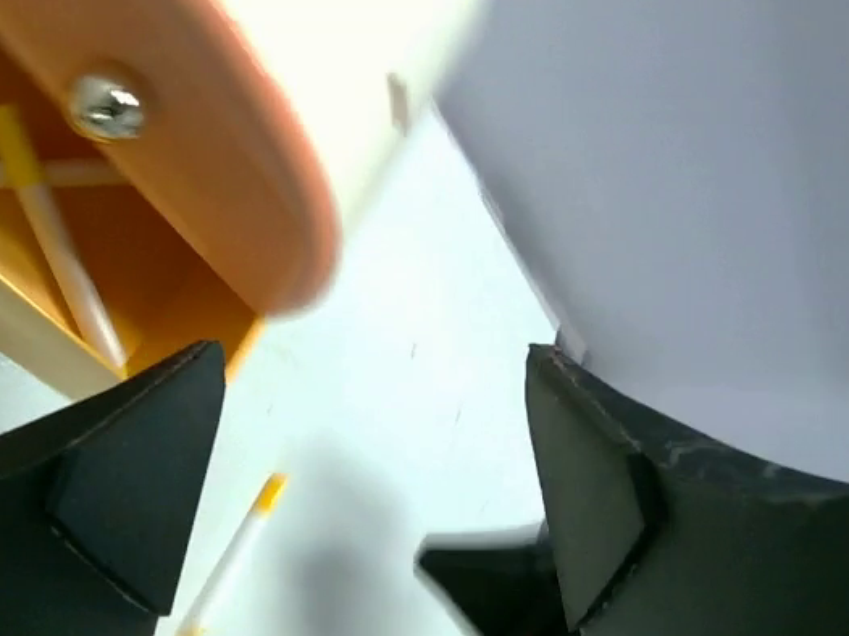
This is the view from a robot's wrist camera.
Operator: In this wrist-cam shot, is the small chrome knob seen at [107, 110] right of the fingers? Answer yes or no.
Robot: no
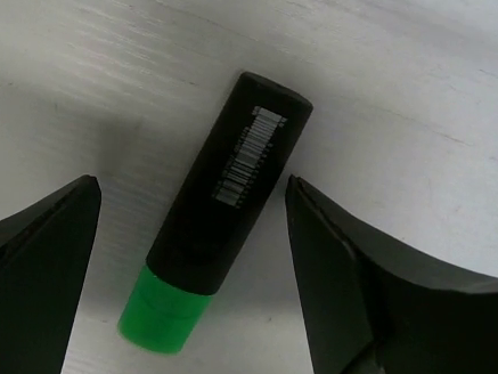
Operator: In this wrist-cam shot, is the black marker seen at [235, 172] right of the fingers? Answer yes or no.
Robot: yes
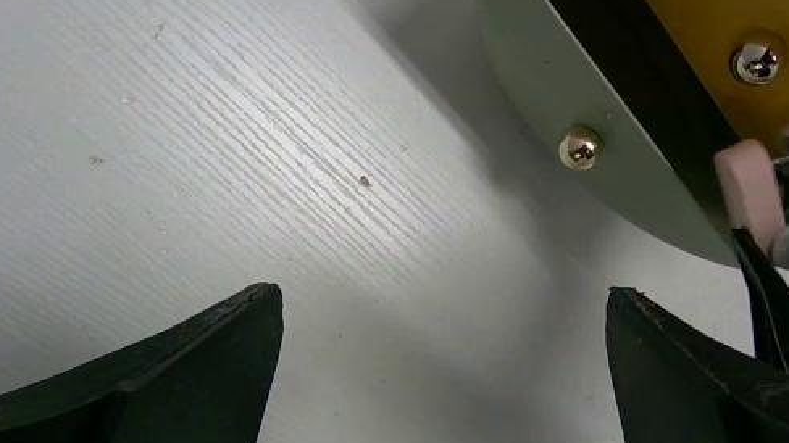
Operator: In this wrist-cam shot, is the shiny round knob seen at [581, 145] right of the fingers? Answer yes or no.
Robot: yes
